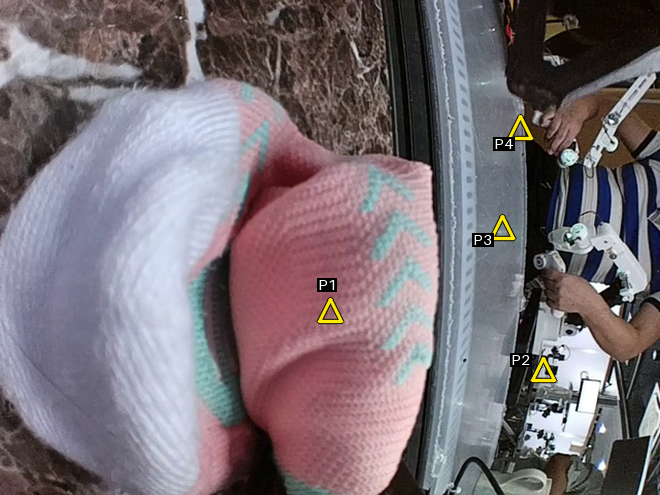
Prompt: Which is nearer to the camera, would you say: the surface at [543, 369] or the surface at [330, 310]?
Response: the surface at [330, 310]

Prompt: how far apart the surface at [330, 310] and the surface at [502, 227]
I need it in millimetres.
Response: approximately 356 millimetres

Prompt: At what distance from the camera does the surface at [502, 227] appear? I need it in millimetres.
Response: approximately 353 millimetres

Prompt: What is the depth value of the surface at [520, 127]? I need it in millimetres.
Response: approximately 498 millimetres

